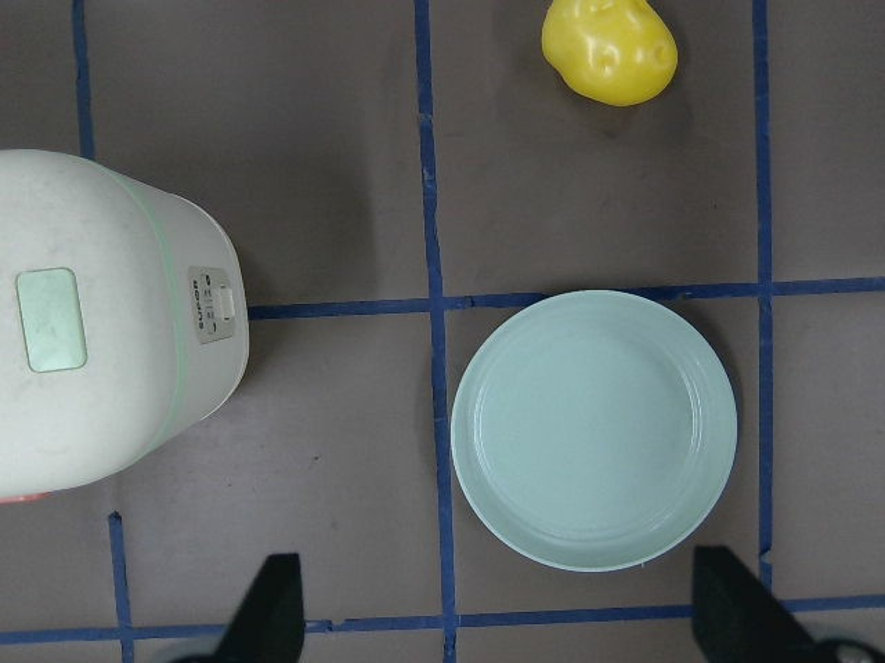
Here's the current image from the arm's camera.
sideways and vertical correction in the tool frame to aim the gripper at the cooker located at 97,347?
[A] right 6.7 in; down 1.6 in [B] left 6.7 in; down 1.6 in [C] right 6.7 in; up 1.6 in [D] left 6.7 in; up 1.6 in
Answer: D
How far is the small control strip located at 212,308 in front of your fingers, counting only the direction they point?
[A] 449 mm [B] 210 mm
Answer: B
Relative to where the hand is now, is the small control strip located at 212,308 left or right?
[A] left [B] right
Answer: A
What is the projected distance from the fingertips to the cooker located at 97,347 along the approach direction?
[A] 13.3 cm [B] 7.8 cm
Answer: A
